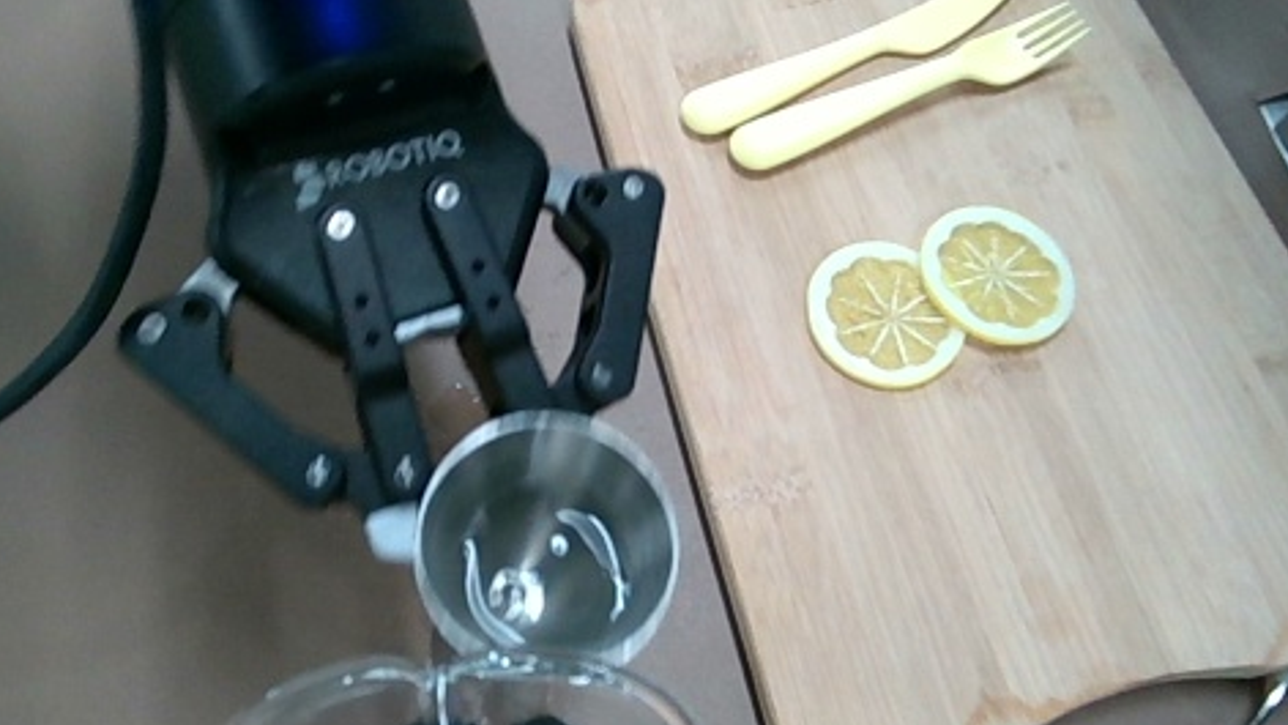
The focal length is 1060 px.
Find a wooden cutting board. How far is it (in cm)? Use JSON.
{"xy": [1160, 493], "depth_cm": 35.3}
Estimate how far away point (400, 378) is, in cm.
21.5
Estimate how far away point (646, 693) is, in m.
0.135
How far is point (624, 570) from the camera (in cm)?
20.4
